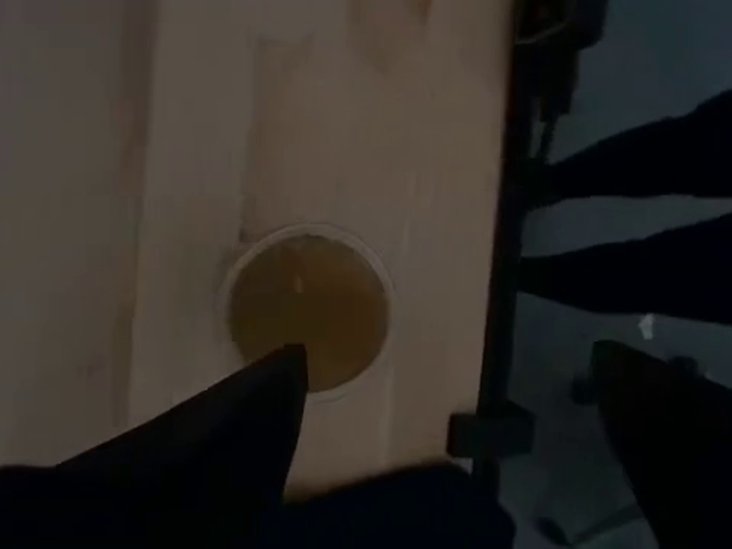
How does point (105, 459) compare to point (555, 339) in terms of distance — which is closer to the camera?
point (105, 459)

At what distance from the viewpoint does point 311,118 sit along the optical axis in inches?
10.40

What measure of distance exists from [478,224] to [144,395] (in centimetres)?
20.3

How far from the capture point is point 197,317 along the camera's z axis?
0.833 feet

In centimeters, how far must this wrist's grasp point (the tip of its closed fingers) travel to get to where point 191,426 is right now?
5.8

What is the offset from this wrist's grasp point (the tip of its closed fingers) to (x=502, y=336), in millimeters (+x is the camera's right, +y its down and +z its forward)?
(66, 18, 194)

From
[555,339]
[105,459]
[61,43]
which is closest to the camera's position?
[105,459]

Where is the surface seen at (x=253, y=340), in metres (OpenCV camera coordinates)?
(-0.034, 0.020, 0.153)

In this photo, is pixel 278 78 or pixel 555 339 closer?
pixel 278 78

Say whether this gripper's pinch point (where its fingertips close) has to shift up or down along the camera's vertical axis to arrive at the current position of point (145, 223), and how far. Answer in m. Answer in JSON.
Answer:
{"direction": "up", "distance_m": 0.045}

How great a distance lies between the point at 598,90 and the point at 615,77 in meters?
0.068

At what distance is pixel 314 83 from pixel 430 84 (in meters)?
0.067

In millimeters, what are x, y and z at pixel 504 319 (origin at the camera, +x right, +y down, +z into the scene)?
(86, 28, 302)

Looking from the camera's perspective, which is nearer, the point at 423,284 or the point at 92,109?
the point at 92,109

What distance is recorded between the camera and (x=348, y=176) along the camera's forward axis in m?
0.271

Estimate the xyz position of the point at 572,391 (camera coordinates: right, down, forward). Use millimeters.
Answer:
(589, 332, 1355)

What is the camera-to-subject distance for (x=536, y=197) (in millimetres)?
305

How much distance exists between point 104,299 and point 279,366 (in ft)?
0.607

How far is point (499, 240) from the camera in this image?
0.979ft

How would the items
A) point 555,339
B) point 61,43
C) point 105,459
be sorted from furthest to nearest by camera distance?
point 555,339 > point 61,43 > point 105,459

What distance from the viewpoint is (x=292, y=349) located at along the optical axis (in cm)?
10.1

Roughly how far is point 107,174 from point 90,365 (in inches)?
3.53

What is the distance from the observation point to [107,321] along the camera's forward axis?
24.3 centimetres

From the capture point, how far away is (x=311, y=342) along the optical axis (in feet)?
0.521

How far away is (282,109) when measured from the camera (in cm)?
26.0

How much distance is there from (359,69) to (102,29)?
121 millimetres

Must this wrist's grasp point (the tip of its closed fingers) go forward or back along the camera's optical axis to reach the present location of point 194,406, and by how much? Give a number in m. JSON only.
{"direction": "back", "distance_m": 0.033}
